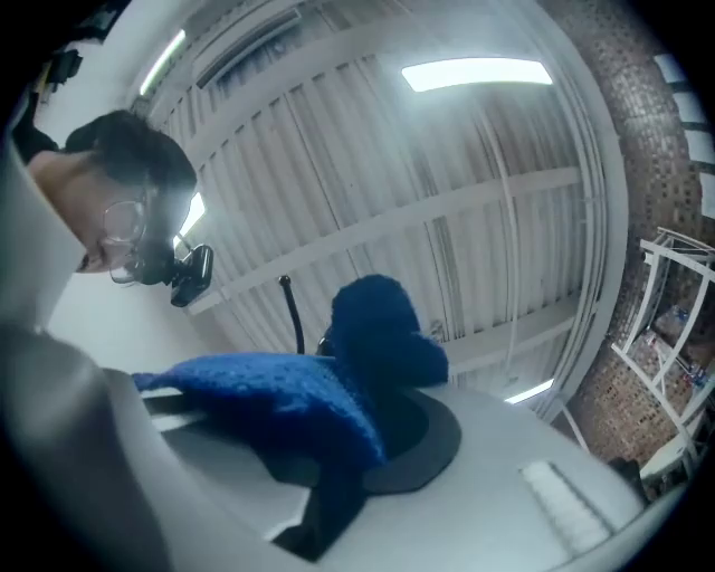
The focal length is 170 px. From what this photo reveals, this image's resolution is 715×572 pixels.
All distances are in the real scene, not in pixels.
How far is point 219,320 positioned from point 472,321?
12.397 ft

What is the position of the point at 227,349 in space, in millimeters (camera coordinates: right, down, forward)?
(-2465, 1248, 2503)

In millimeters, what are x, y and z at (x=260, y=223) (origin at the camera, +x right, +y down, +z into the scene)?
(-1080, -617, 1607)

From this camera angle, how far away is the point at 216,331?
240.4 cm

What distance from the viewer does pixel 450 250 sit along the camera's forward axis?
4.828ft

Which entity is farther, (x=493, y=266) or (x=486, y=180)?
(x=493, y=266)

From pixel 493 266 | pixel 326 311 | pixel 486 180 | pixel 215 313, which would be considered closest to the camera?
pixel 486 180

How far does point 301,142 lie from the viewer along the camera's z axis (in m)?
1.243

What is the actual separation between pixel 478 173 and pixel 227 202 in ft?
8.555

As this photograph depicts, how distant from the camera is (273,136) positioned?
1229 millimetres

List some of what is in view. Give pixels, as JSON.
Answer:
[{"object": "cloth", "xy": [303, 391]}]

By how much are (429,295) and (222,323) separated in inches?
126.51

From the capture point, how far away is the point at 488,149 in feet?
3.424

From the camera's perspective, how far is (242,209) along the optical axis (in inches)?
61.51

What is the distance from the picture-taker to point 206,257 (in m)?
0.199

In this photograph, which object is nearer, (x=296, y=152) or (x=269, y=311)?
(x=296, y=152)

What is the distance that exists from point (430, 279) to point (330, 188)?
129.2 centimetres

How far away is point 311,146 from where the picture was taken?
1.256 metres
